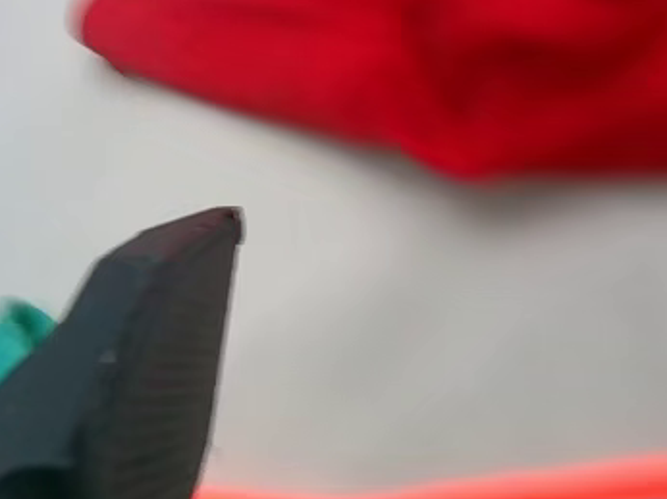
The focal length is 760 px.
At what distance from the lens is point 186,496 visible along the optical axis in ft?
0.270

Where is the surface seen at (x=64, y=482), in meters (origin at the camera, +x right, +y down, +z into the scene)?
(-0.019, 0.017, 0.059)

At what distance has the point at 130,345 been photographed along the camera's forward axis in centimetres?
6.6

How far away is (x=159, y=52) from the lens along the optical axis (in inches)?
11.48

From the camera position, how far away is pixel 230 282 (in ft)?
0.335

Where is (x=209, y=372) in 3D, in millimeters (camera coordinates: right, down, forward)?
(-14, 14, 89)

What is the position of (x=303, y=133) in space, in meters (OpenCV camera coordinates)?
(-0.009, -0.037, 0.242)

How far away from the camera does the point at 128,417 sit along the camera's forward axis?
0.066m

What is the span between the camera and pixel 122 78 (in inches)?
12.55

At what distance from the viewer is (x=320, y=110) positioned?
0.223 metres

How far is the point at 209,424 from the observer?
91mm

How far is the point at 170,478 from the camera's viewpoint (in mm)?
76
